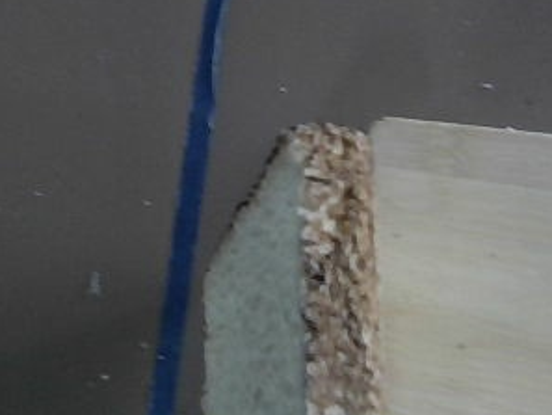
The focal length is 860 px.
| point <368, 298> range from camera (m) | 0.138 |
| camera depth of point <294, 399> (m) | 0.131 |
| camera range to point <257, 293> (m) | 0.142 |
| point <551, 347> depth (from camera) (m) | 0.237 |
| depth of point <158, 170> (m) | 0.303 |
| point <420, 337> distance from lens (m) | 0.251 |
